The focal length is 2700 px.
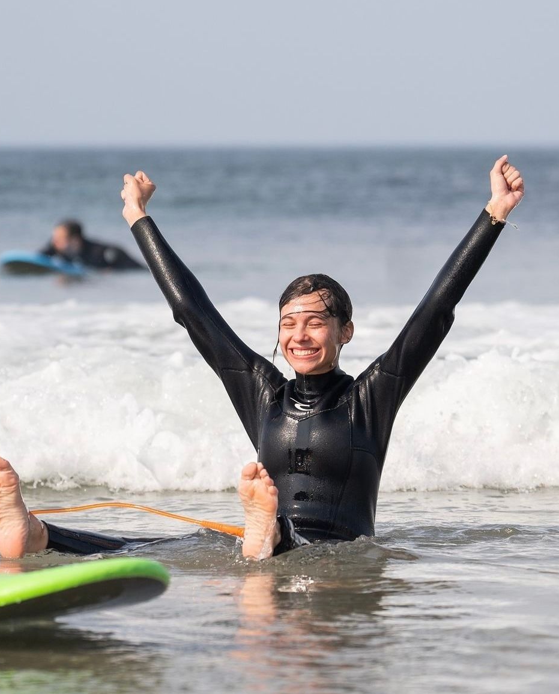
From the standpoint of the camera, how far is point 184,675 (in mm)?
6945

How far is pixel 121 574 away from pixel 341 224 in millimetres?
53903

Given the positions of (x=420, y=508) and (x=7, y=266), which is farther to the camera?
(x=7, y=266)

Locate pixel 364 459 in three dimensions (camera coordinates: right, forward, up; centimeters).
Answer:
(30, 944, -39)

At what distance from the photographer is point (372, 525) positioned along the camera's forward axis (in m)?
9.77

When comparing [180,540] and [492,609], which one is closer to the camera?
[492,609]

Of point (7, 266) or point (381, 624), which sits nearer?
point (381, 624)

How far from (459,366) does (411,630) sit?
856 centimetres

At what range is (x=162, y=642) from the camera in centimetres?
758

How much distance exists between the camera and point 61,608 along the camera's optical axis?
24.1ft

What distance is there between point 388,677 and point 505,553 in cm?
333

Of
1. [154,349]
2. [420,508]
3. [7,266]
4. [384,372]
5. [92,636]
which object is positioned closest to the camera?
[92,636]

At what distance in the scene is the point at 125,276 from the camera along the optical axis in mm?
38236

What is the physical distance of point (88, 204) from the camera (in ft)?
252

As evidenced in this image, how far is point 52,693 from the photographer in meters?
6.65

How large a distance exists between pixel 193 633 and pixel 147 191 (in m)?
2.68

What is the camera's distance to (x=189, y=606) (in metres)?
8.43

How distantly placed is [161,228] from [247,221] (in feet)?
13.7

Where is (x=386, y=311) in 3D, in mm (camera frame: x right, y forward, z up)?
(942, 23661, 310)

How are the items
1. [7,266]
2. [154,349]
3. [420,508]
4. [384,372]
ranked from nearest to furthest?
[384,372], [420,508], [154,349], [7,266]

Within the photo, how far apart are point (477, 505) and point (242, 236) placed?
42.3 metres

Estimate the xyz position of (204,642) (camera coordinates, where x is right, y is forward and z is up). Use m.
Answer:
(-0.21, 7.58, -0.83)

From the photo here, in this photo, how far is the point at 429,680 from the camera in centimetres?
682
